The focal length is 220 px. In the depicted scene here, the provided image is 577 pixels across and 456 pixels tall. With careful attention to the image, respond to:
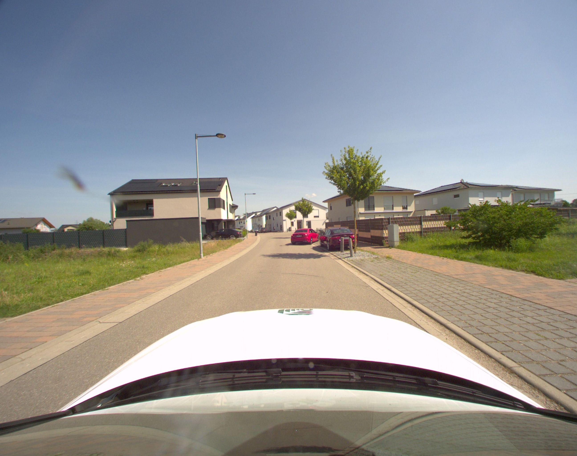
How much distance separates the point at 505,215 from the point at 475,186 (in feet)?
95.4

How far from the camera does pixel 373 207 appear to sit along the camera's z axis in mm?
31353

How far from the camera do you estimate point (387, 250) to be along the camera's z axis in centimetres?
1151

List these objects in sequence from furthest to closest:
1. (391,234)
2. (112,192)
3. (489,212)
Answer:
1. (112,192)
2. (391,234)
3. (489,212)

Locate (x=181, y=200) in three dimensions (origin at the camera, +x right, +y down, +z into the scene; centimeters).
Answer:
(-1439, -340, 2807)

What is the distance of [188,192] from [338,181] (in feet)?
78.0

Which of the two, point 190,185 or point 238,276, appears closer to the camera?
point 238,276

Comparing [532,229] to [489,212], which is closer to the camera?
[532,229]

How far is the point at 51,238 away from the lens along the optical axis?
2417 centimetres

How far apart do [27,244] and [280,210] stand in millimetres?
44295

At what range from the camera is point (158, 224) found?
25386mm

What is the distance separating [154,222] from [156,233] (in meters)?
1.32

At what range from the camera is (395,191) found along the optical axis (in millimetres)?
31429

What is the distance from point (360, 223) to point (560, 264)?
1246cm

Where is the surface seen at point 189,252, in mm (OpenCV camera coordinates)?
(-5924, 1481, 12388)

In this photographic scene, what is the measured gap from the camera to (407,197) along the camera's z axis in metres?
32.8

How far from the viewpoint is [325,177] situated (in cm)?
1164

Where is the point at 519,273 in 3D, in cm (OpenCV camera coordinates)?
(580, 118, 552)

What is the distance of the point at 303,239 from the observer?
18.4 m

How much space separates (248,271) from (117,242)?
25327mm

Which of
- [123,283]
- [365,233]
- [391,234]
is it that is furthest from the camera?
[365,233]

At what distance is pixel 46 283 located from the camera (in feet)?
20.5

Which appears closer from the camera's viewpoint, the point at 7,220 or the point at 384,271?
the point at 384,271
